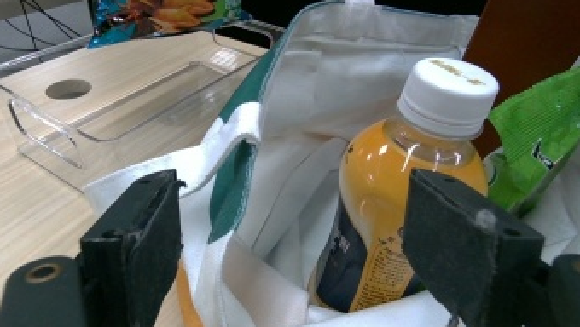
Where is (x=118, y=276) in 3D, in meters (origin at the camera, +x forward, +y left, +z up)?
(0.063, 0.030, -0.020)

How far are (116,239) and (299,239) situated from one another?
219 millimetres

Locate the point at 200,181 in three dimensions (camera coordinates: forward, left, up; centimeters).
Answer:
(16.4, 4.0, -0.8)

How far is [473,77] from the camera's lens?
0.133 m

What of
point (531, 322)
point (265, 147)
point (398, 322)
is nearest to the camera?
point (531, 322)

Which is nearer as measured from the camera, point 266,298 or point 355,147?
point 355,147

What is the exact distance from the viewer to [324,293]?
0.210 meters

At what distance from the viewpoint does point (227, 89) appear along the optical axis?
1.070 ft

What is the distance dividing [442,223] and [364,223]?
0.077 m

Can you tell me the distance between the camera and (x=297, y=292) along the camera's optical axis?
0.201m

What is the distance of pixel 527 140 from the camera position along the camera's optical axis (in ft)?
0.529

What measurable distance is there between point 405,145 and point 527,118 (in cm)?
6.0

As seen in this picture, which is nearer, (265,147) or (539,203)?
(539,203)

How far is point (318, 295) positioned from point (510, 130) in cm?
13.1

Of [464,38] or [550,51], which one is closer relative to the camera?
[550,51]

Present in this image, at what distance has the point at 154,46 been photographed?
0.531 metres

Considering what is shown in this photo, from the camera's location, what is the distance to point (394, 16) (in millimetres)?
300

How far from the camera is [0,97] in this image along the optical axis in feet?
0.895

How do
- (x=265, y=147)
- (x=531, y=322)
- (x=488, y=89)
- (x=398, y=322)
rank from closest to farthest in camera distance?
(x=531, y=322) < (x=488, y=89) < (x=398, y=322) < (x=265, y=147)

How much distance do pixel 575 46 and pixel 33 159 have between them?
392 millimetres

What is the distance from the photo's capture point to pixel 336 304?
0.669 ft

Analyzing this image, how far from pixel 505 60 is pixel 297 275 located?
177 millimetres

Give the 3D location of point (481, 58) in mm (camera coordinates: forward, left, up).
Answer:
(211, -105, 58)
